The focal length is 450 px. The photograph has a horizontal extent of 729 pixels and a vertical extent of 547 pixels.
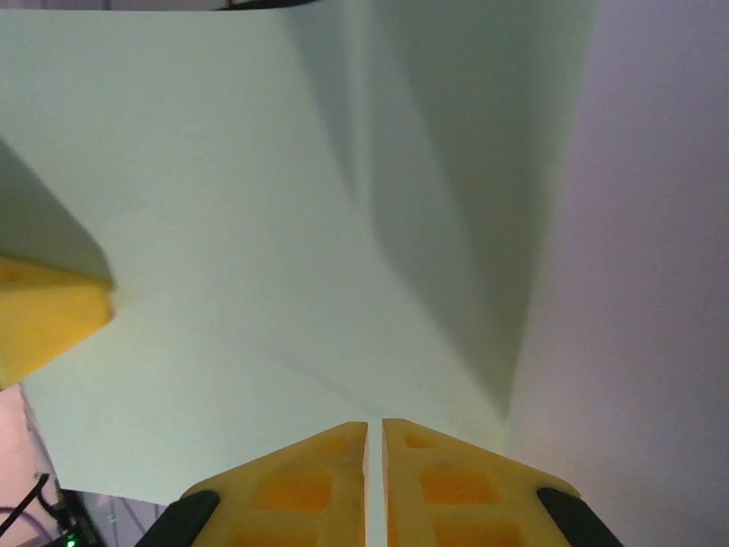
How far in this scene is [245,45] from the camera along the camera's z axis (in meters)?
0.130

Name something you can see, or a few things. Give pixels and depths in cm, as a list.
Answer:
- sheet (285, 228): 13.4 cm

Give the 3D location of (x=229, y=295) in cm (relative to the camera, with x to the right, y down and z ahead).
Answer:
(-5.0, 0.6, 16.6)

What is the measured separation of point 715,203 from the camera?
0.062 m

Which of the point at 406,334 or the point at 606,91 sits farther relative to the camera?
the point at 406,334

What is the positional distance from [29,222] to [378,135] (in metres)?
0.173

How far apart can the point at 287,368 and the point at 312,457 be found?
0.244 ft

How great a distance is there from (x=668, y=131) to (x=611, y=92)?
0.010 m

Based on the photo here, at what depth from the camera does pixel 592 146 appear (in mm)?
71

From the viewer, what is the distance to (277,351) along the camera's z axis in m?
0.149

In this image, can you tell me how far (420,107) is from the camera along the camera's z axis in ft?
0.302

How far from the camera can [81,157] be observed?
0.196 metres

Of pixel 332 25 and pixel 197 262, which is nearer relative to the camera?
pixel 332 25

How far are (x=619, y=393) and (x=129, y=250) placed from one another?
0.192 metres

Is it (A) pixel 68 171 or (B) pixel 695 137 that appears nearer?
(B) pixel 695 137

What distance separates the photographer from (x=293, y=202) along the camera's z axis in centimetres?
12.9

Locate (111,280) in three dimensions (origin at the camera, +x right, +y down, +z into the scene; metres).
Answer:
(-0.107, 0.001, 0.189)

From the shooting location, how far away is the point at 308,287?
5.17 inches
